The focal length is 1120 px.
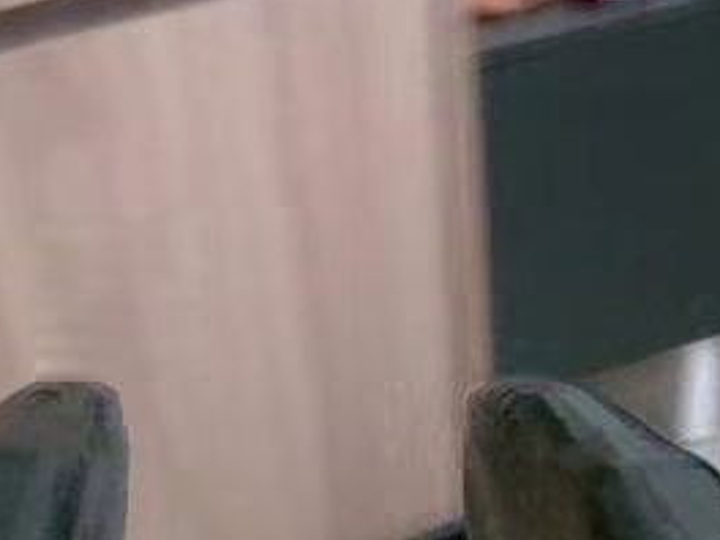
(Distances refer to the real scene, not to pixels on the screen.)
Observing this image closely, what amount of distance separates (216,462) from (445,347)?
0.178 metres

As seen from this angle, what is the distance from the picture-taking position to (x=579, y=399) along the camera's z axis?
3.60 inches

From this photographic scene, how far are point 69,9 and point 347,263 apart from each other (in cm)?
24.1

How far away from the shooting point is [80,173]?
62.2 cm

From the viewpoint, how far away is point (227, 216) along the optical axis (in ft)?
2.205

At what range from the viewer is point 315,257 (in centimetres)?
71.0

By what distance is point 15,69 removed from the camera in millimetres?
584

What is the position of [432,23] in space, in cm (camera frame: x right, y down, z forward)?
(4.0, -14.6, 67.6)

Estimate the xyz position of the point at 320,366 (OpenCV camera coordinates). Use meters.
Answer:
(-0.029, 0.066, 0.746)

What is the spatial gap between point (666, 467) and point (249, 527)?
72.9cm

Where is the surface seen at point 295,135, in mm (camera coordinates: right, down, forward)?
(-40, -80, 668)

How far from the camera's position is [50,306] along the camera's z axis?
64.7 centimetres

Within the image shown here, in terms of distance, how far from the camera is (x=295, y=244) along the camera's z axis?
0.699 metres

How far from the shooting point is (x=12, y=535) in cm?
6.6

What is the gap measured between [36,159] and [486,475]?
1.803ft

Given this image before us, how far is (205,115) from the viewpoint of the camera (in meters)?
0.639

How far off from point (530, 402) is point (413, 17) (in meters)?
0.598

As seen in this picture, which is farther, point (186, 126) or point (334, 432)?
point (334, 432)
